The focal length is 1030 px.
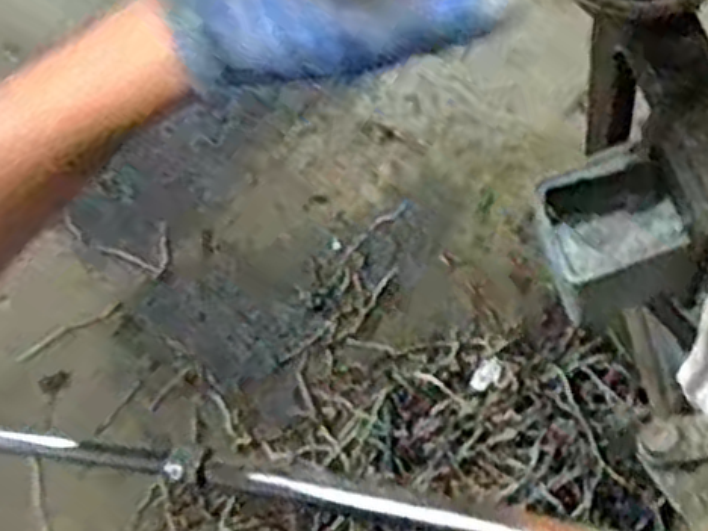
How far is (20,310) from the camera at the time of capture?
1464 mm

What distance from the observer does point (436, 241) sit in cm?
142.4

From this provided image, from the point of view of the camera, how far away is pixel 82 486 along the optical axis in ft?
4.50

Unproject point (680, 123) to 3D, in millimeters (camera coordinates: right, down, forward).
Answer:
(232, -101, 702)

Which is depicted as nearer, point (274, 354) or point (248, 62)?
point (248, 62)

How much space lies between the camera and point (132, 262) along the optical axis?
1500 millimetres

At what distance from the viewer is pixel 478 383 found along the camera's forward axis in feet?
4.33

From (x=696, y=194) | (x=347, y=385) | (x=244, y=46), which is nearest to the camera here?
(x=244, y=46)

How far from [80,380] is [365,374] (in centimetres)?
39.4

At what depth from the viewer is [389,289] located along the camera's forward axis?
4.669 ft

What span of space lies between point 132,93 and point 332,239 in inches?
43.54

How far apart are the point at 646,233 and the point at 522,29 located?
83.6cm

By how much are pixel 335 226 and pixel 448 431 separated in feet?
1.23

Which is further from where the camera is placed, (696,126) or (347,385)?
(347,385)

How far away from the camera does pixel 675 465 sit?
1.393ft

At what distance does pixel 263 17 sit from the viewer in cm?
34.3

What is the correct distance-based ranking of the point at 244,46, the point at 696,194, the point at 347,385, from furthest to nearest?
the point at 347,385
the point at 696,194
the point at 244,46

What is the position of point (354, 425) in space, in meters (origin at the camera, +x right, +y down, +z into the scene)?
(0.006, 0.204, 1.342)

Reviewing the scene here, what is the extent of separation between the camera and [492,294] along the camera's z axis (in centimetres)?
140.5

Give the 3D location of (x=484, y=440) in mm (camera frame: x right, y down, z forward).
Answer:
(162, 213, 1252)

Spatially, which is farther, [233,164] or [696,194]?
[233,164]

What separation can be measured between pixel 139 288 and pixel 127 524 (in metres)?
0.33

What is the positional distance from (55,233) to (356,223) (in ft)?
1.33
